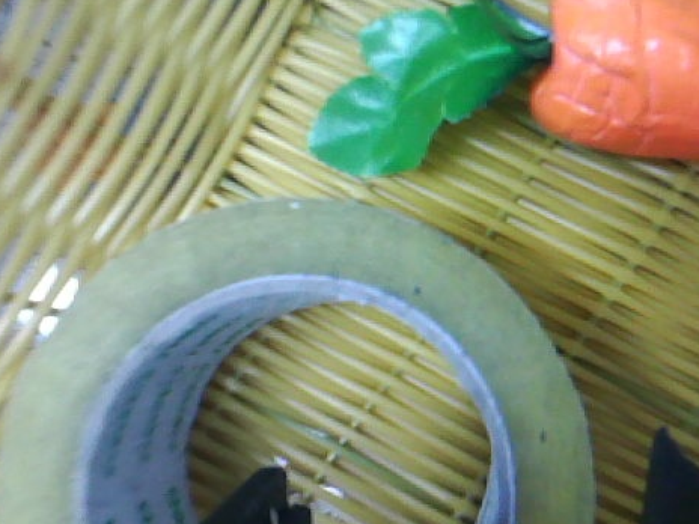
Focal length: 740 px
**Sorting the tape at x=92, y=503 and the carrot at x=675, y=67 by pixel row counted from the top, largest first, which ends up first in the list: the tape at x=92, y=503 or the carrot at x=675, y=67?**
the tape

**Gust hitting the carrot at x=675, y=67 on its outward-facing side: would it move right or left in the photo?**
left

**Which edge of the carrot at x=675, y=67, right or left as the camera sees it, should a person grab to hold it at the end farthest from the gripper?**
right

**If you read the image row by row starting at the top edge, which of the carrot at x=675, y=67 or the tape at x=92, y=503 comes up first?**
the carrot

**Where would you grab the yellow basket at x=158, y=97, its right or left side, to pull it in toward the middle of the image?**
right

